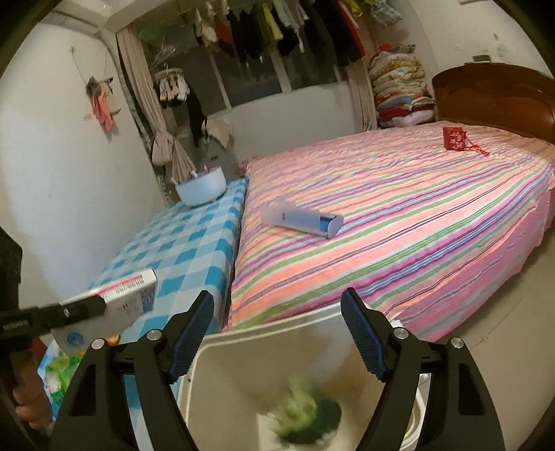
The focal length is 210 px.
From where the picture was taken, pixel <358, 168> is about 0.63 meters away.
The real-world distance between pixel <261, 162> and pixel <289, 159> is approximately 0.31 meters.
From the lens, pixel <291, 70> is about 2.19 meters away.
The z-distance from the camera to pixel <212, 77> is 2.08 meters.
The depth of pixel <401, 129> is 1.29 meters.
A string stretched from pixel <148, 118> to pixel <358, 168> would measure 1.76 meters.
